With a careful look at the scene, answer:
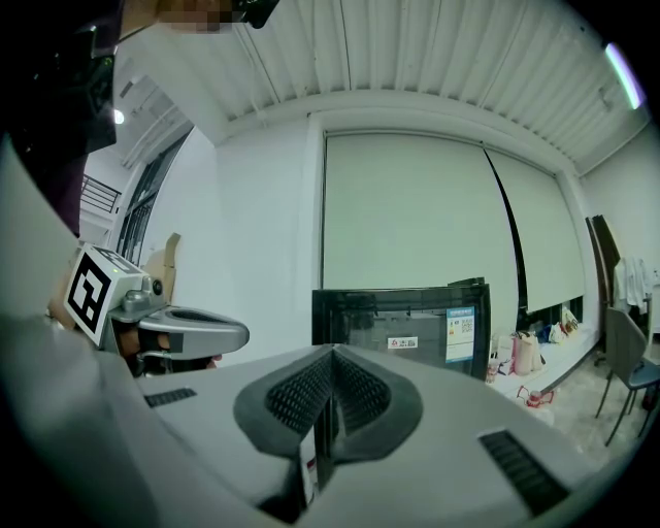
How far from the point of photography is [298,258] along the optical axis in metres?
0.94

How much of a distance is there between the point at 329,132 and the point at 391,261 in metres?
1.43

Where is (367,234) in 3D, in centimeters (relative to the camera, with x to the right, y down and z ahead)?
(24.5, -22.4, 108.3)

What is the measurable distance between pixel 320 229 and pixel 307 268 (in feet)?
1.10

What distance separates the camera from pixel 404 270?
1.01 meters

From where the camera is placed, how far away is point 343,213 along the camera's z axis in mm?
1130

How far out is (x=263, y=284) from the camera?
37.81 inches

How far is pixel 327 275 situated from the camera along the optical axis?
1055 mm

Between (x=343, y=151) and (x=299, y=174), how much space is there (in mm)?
555

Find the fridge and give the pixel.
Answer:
(403,320)

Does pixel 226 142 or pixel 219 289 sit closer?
pixel 219 289

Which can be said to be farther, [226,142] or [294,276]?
[226,142]

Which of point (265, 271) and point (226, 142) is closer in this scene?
point (265, 271)

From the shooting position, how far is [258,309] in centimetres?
92.1

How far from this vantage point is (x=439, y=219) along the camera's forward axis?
3.429 ft

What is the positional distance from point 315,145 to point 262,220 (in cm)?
75.0

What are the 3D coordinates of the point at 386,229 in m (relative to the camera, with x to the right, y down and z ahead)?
(0.381, -0.264, 1.076)

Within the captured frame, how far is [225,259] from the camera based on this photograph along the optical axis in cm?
105.1
